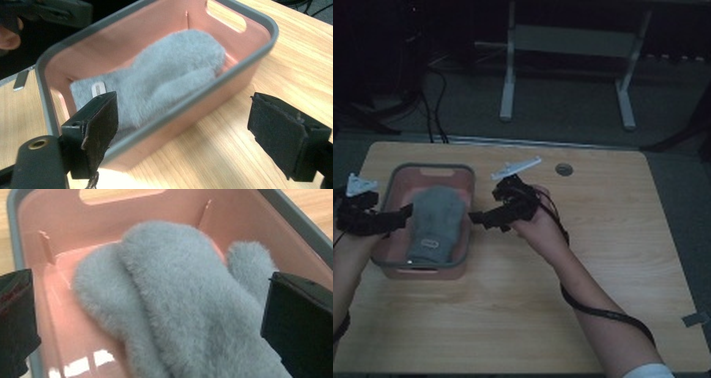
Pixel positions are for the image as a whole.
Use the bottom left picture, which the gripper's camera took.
distance camera to the point at <262, 360> - 17.2 cm
depth to the mittens seen at <189, 313> - 18.3 cm
the point at <274, 326> z-depth - 9.9 cm
the point at <18, 213> distance from viewpoint - 20.5 cm
